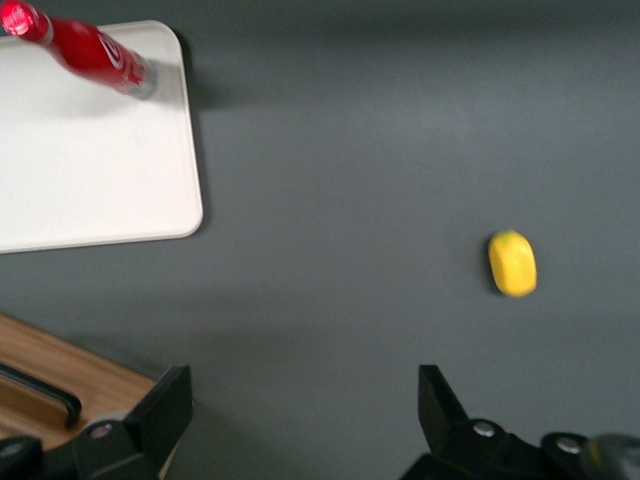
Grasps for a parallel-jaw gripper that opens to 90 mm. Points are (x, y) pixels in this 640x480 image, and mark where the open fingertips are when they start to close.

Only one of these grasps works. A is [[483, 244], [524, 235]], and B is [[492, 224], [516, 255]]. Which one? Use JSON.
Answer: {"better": "A", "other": "finger_hits_object"}

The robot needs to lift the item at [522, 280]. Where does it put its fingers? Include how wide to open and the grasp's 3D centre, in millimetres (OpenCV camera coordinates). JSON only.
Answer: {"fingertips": [[478, 269], [537, 254]], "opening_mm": 77, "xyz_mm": [236, 28, 494]}

